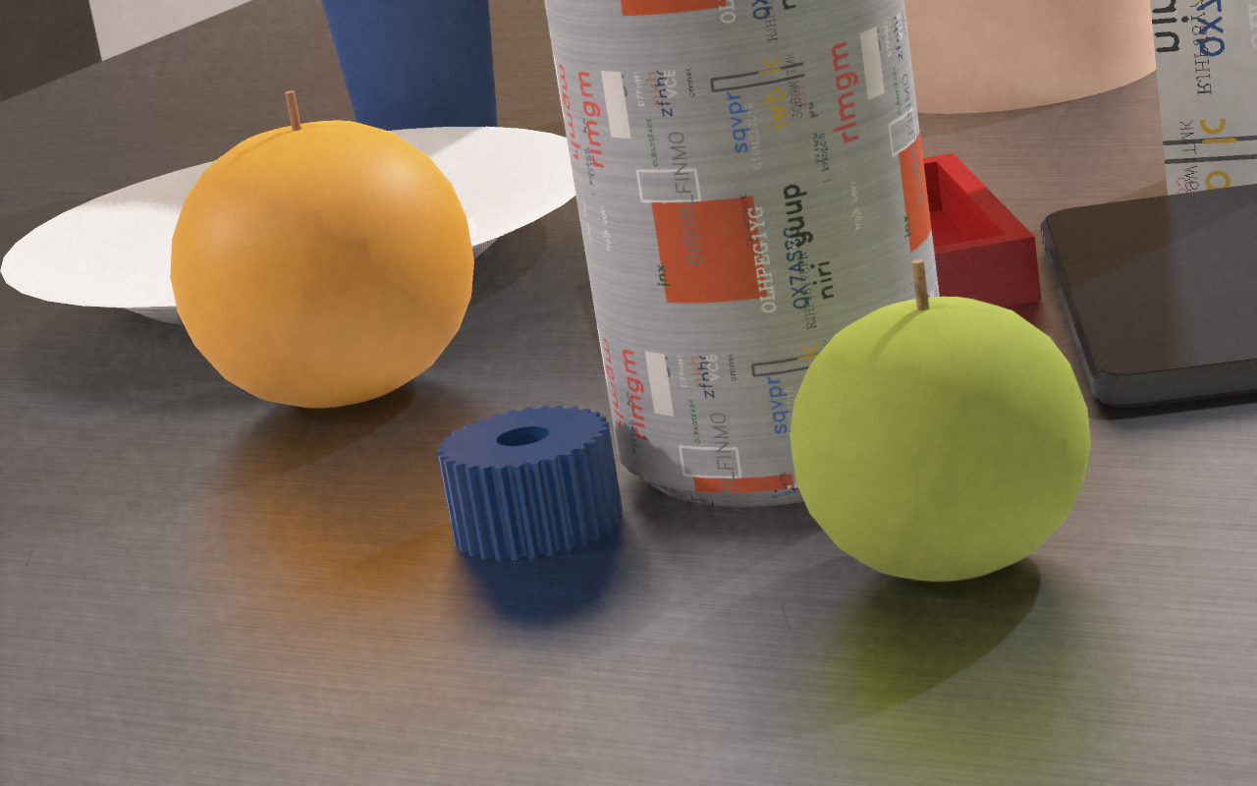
1. From where this photo was taken, how far away is the gear located at [530, 482]? Answer in a sentence.
The distance between the lens and the gear located at [530, 482] is 0.613 m.
2. Depth estimate for the surface at [105, 422], please. Answer in a sentence.
In this image, the depth of the surface at [105, 422] is roughly 0.757 m.
3. Is the surface at [674, 205] set back farther from the camera than the surface at [257, 51]?
No
